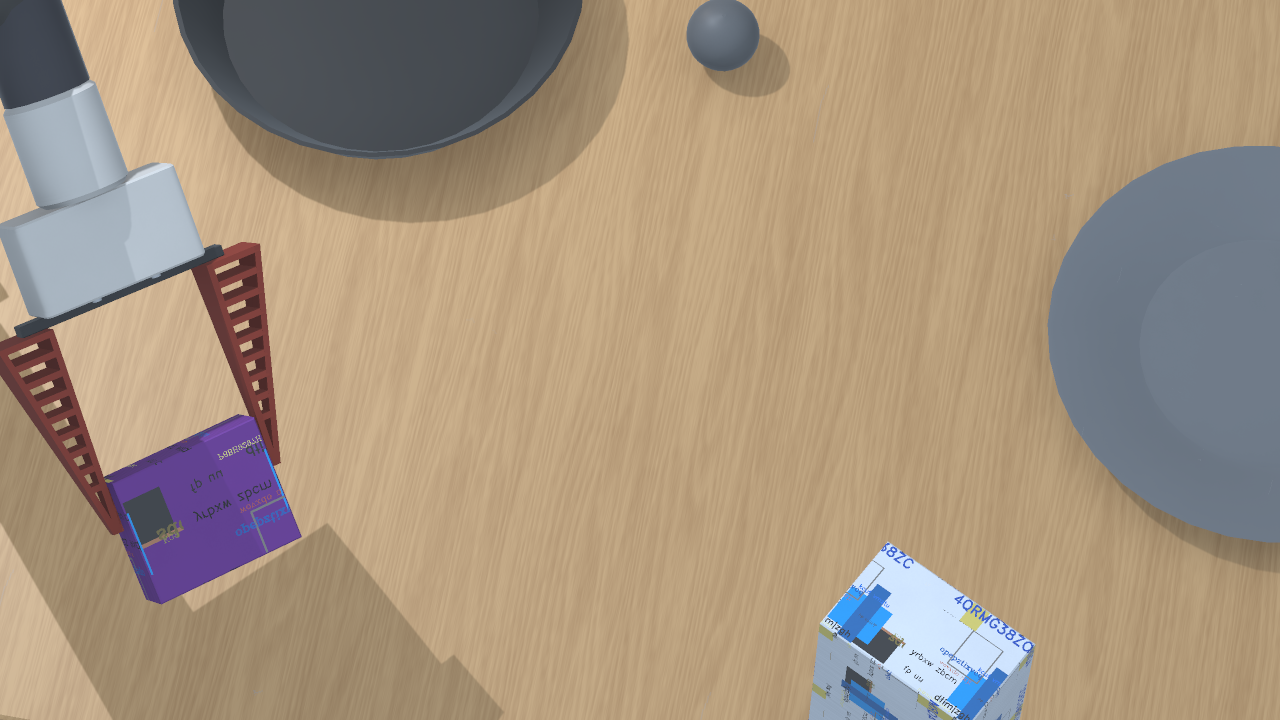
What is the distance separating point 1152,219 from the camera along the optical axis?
280.4cm

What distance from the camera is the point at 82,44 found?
9.390 feet

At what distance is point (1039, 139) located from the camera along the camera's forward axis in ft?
9.32

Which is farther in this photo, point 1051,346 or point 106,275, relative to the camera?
point 1051,346

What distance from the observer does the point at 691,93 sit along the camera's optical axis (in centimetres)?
285.3

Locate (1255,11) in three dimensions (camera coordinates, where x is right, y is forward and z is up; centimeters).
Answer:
(36.4, 288.4, 20.6)

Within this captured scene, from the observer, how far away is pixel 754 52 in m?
2.84

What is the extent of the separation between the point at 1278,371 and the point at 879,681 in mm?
383

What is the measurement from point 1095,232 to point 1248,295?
9.5 cm

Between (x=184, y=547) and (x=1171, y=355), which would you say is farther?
(x=1171, y=355)

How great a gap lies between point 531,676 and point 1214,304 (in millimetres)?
452

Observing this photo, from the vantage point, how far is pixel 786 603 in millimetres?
2704

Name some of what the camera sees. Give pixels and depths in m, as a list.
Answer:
- ball (723, 34): 2.825 m

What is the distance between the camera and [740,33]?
9.276ft

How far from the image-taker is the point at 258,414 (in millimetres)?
2542

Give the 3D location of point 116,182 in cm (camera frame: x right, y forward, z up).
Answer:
(-26.7, 248.7, 9.1)

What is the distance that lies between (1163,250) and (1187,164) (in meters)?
0.05
